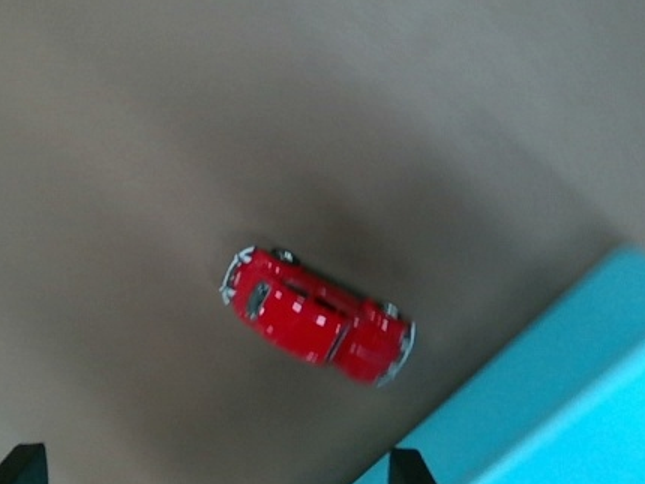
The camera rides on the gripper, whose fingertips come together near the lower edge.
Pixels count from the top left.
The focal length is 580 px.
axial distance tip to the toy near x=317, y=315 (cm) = 16.2
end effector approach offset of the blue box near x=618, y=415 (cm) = 16.9
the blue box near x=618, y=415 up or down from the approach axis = down
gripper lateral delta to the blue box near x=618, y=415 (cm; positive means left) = -22.4
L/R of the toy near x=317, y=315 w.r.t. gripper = right
